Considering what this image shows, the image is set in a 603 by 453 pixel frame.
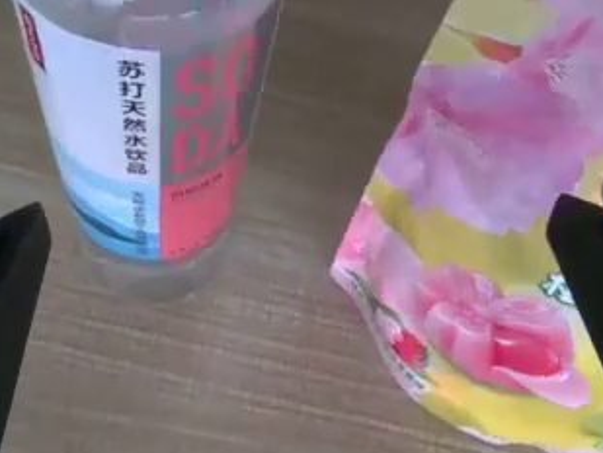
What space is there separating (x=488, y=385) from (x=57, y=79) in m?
0.147

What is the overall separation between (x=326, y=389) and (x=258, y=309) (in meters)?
0.040

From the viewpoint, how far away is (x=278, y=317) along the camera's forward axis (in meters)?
0.242

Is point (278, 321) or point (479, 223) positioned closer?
point (479, 223)

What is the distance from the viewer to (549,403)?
0.624ft

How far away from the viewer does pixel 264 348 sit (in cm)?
23.6

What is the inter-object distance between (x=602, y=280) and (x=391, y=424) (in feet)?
0.480

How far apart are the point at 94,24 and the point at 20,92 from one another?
0.174 metres

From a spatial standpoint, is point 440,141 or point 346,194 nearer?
point 440,141

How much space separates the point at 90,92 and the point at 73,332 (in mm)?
127

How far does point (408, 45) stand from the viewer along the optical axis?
313 millimetres

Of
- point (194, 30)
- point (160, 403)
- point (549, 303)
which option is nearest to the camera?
point (194, 30)

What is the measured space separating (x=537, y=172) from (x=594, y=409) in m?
0.095

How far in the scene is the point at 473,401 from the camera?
0.679 feet

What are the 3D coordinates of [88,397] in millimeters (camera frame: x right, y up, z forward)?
(-76, -61, 214)

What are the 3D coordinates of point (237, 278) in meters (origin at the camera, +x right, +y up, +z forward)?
(-0.026, -0.020, 0.245)

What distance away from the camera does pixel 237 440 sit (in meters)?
0.220

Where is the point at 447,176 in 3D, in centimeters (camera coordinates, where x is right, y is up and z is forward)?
(3.1, 1.1, 14.0)

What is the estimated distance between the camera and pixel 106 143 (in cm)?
13.6

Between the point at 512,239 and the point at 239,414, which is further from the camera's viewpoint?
the point at 239,414

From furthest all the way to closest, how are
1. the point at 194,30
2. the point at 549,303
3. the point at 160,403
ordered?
1. the point at 160,403
2. the point at 549,303
3. the point at 194,30

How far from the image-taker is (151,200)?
157 millimetres

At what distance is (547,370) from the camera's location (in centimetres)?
17.4
